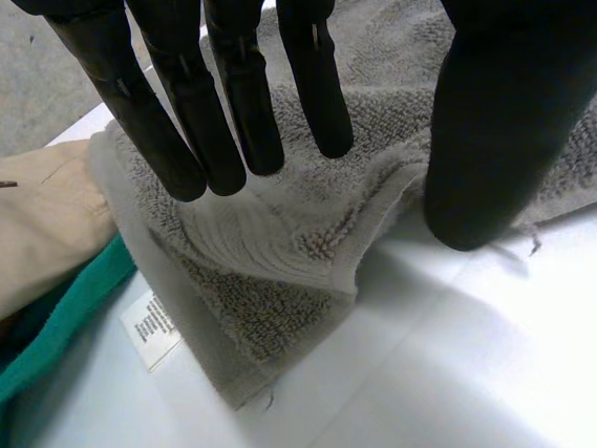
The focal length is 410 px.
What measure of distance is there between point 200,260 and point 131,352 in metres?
0.05

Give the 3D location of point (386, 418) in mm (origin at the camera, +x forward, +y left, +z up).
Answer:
(124, -27, -59)

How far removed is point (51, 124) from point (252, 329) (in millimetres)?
480

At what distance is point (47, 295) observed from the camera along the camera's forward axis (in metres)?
0.19

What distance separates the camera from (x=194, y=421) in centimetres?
15.1

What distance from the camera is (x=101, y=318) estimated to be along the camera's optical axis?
0.675 feet

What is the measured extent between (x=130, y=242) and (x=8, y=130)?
0.40 meters

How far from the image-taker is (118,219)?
0.696ft

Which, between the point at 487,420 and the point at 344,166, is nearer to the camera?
the point at 487,420

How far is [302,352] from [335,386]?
1.8 cm

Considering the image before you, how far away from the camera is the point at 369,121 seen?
7.16 inches

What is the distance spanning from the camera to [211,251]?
181 mm

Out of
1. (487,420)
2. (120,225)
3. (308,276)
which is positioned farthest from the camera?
(120,225)

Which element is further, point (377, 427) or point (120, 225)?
point (120, 225)

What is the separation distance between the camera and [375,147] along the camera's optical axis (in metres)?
0.18

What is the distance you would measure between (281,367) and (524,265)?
0.297 feet

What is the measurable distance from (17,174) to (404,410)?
9.81 inches

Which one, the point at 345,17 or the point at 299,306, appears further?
the point at 345,17

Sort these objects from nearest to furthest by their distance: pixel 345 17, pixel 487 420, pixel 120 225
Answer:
pixel 487 420, pixel 120 225, pixel 345 17

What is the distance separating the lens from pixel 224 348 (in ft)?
0.53

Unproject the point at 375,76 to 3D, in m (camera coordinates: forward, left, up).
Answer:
(0.241, -0.045, 0.087)

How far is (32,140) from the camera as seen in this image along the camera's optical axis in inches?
19.83

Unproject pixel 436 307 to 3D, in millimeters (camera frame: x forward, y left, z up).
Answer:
(140, -47, -29)
